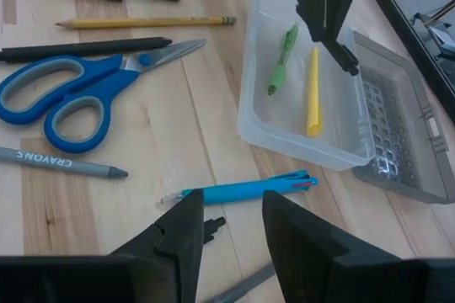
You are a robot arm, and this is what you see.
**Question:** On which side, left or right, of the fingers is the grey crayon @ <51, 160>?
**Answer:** left

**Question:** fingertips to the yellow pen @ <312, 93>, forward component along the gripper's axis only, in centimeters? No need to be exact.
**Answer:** 21 centimeters

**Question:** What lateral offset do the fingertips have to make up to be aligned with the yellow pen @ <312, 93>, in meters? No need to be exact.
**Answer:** 0.10 meters to the right

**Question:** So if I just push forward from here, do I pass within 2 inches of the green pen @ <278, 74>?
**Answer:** no

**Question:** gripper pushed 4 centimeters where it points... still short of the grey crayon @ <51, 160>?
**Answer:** yes

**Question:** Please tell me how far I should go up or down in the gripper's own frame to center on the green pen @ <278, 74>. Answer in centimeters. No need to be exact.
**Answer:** 3 centimeters up

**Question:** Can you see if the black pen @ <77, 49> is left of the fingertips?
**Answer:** yes

